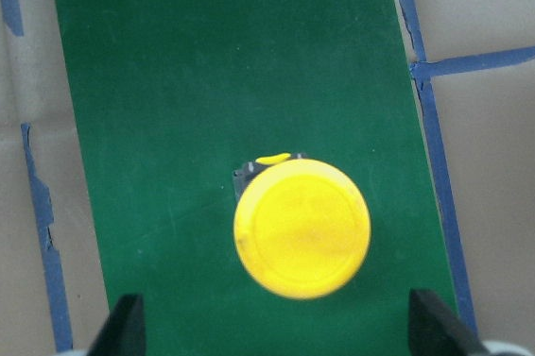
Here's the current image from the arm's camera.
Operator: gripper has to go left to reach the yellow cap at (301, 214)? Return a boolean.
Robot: false
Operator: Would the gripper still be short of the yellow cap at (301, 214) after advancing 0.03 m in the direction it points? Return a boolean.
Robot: false
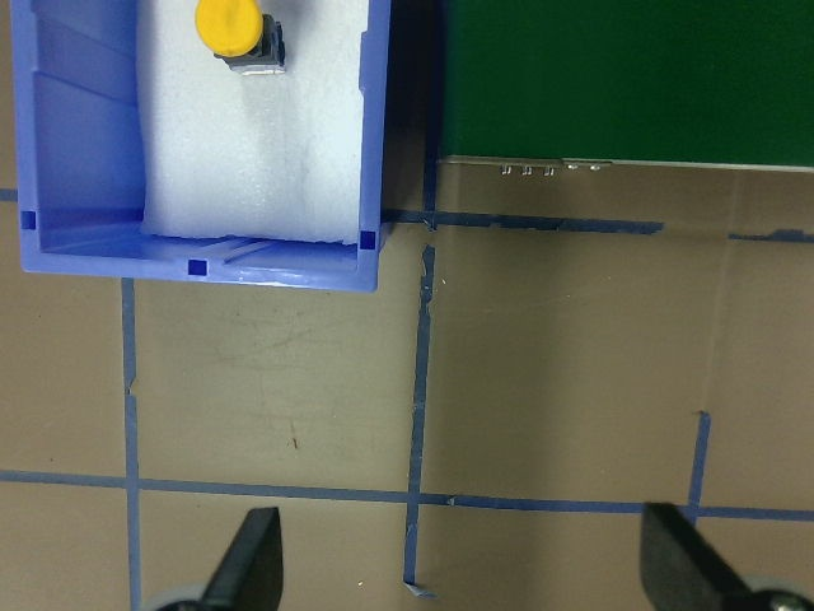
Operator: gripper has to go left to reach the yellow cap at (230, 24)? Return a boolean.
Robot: true
